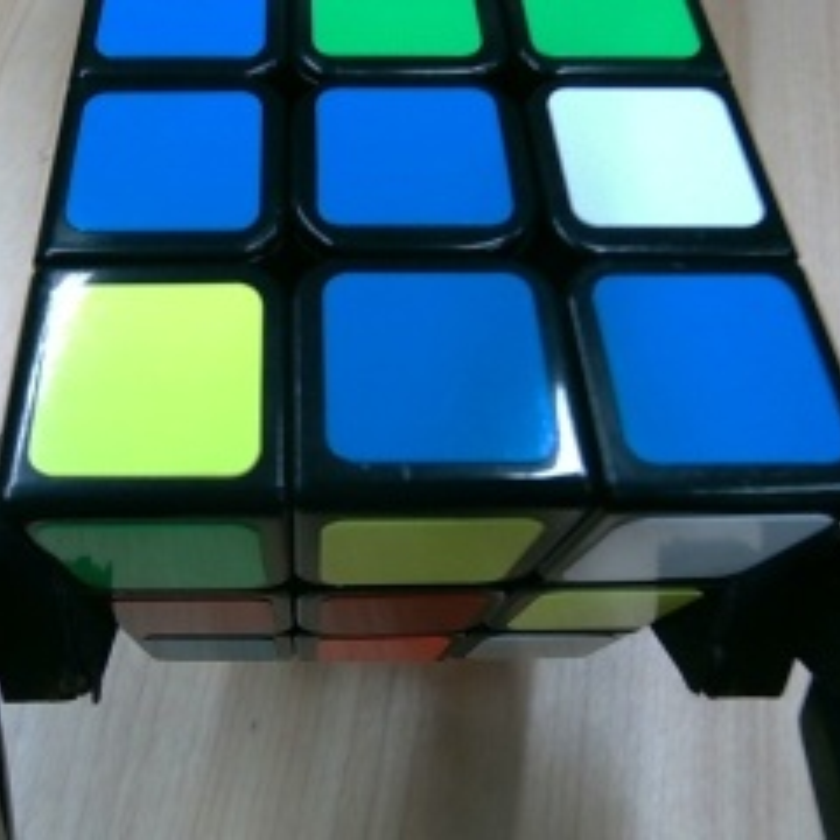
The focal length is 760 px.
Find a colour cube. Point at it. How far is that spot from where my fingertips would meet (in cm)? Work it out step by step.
Where the fingertips would meet: at (383, 433), depth ≈ 11.2 cm
Colour cube: at (432, 411), depth ≈ 6.2 cm
Ahead = object depth − fingertip depth = 6.2 − 11.2 = -5.0 cm
Right of the fingertips ≈ 0.0 cm
Down from the fingertips ≈ -0.3 cm
Total distance = √(ahead² + right² + down²) = √((-5.0)² + 0.0² + (-0.3)²) = 5.0 cm
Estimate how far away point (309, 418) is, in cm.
6.2
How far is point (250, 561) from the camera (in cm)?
6.8
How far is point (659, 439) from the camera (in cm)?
6.1
